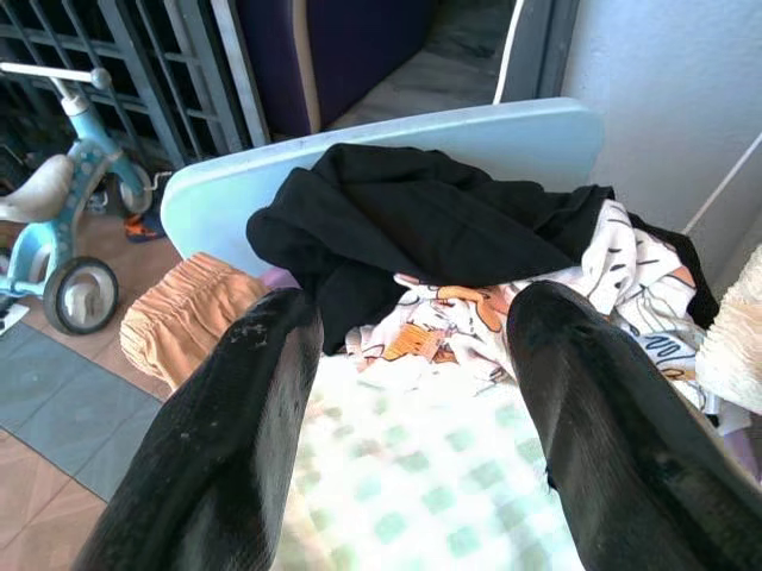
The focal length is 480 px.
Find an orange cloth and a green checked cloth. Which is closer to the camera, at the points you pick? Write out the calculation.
Orange cloth: pixel (180, 322), depth: about 30.4 cm
Green checked cloth: pixel (417, 477), depth: about 24.3 cm
Depths: 24.3 < 30.4
Closer: green checked cloth
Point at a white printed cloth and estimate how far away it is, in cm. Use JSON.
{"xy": [476, 322], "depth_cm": 27.3}
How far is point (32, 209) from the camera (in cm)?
99.1
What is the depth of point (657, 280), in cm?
27.1
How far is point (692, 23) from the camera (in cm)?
64.9
